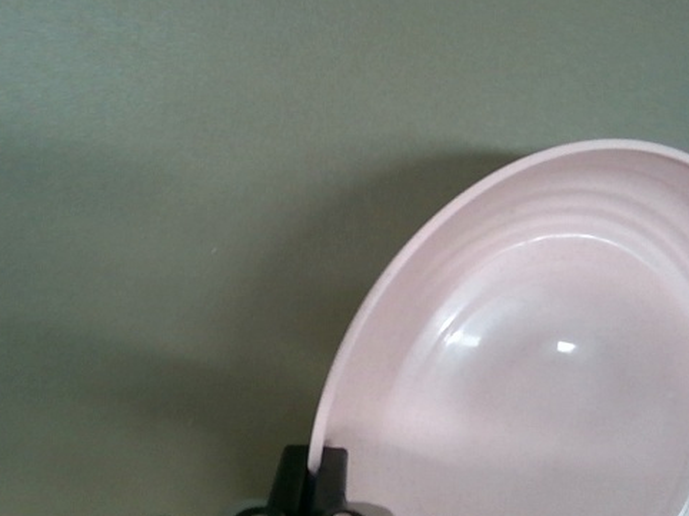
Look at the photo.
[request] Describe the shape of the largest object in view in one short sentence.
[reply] It is round with a curved, raised rim.
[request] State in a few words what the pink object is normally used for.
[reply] Serving or holding food
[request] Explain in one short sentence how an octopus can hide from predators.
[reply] An octopus can change its skin color and texture to blend in with its surroundings.
[request] What's the distance from my viewpoint to the point at 306,362? In metres, please.
[reply] roughly 0.224 meters
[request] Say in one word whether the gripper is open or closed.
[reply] Closed
